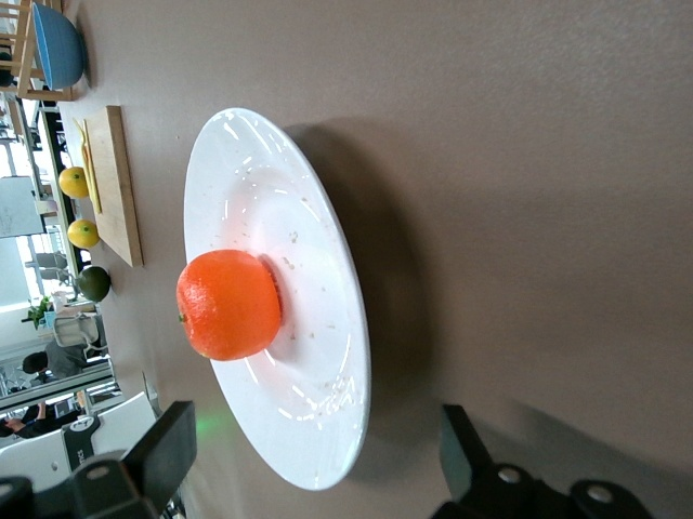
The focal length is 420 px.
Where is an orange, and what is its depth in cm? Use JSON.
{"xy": [229, 305], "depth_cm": 25.6}
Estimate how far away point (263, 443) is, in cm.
28.9
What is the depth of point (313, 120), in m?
0.231
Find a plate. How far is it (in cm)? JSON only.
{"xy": [249, 172], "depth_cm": 26.1}
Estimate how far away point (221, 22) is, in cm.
29.7
